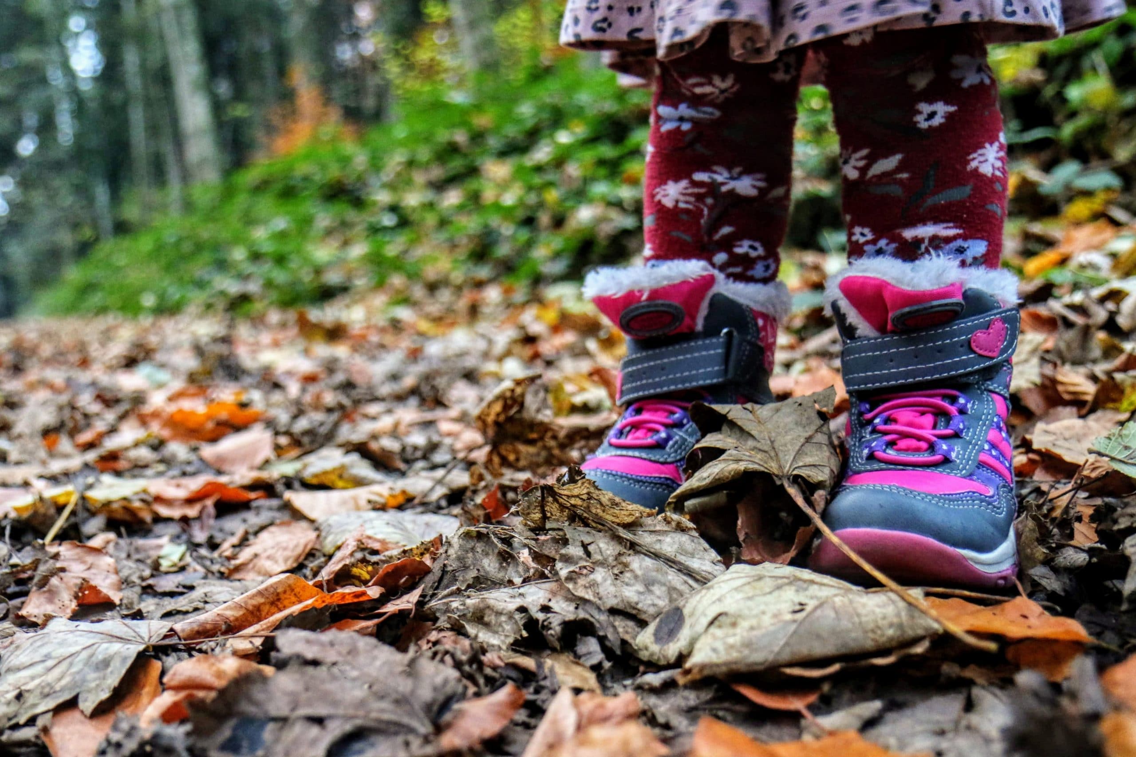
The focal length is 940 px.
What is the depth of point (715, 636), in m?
0.284
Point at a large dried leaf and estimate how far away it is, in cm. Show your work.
Position in the image: (778, 622)
Edges: (640, 636), (937, 624)
Size in pixels = √((937 − 640)² + (636 − 624)²) = 297 px
Physical size ≈ 9.0 cm
Distance from the camera = focal length × physical size / size in pixels = 940 × 9.0 / 297 = 28.5 cm
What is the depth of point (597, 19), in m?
0.409
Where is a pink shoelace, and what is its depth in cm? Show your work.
Position in the image: (916, 425)
Edges: (865, 448), (969, 409)
Size in pixels = √((969 − 865)² + (448 − 409)²) = 111 px
Physical size ≈ 4.4 cm
Distance from the camera = focal length × physical size / size in pixels = 940 × 4.4 / 111 = 37.3 cm
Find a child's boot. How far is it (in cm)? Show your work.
Position in the image: (925, 423)
Edges: (925, 259), (927, 582)
Size in pixels = √((927 − 925)² + (582 − 259)²) = 323 px
Physical size ≈ 12.5 cm
Distance from the camera = focal length × physical size / size in pixels = 940 × 12.5 / 323 = 36.4 cm
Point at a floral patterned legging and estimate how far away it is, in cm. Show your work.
Position in the image: (883, 151)
Edges: (648, 165), (1002, 138)
Size in pixels = √((1002 − 648)² + (165 − 138)²) = 355 px
Physical size ≈ 14.8 cm
Distance from the camera = focal length × physical size / size in pixels = 940 × 14.8 / 355 = 39.2 cm
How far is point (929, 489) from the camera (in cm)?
33.6
